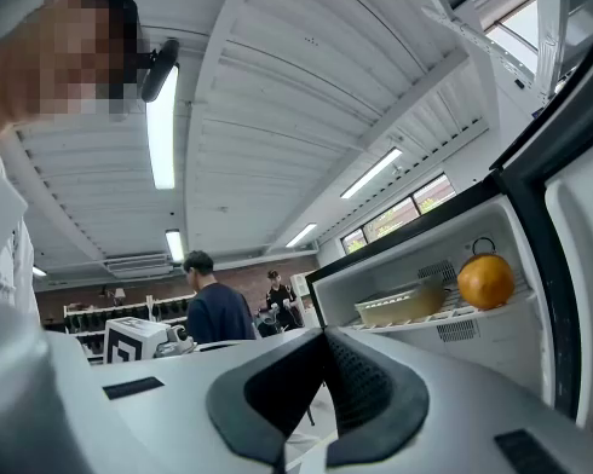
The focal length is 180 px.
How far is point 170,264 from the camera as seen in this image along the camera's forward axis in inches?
143.67

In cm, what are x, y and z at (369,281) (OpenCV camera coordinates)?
(20.3, 12.6, 47.9)

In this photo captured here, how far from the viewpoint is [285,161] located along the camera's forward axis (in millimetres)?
2360

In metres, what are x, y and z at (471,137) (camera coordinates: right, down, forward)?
(3.090, -1.846, 2.152)

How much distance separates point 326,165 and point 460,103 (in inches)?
91.49

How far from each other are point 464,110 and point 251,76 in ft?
10.220

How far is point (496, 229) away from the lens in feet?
0.749

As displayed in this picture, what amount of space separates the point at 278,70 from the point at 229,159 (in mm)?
1135

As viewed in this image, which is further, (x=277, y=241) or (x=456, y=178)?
(x=277, y=241)

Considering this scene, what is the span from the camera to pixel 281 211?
3600mm

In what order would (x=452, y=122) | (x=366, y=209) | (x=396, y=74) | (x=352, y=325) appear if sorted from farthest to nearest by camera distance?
(x=366, y=209), (x=452, y=122), (x=396, y=74), (x=352, y=325)

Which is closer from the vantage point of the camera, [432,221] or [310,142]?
[432,221]

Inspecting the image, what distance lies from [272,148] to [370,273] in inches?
80.57

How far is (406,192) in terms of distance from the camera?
3.476 metres

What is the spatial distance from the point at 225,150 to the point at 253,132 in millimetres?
383

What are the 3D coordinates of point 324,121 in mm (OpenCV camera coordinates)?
(292, -1329, 1873)

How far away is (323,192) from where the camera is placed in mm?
2971

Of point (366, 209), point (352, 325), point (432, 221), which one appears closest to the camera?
point (432, 221)

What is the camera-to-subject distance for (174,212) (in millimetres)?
2573

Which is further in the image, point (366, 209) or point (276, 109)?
point (366, 209)

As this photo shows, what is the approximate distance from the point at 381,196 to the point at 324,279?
408.5 cm

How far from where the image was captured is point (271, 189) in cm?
286.5

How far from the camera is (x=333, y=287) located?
422 millimetres
